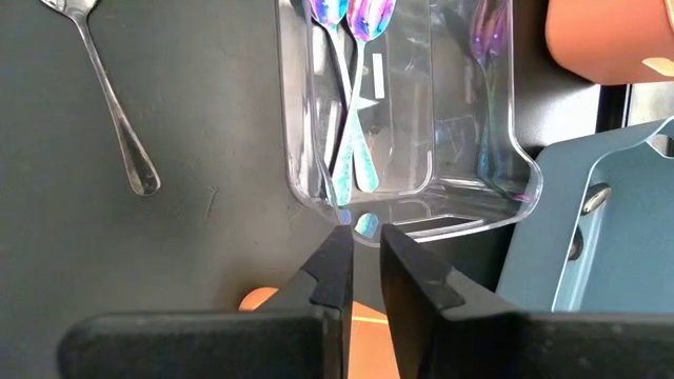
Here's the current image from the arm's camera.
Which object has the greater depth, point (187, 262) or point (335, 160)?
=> Point (335, 160)
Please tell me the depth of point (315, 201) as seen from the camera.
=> 0.290 m
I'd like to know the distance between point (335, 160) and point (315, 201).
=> 0.040 m
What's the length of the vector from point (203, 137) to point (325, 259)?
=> 0.204 m
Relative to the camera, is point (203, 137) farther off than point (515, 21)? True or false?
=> False
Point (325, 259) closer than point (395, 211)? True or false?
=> True
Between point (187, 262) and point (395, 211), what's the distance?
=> 0.183 m
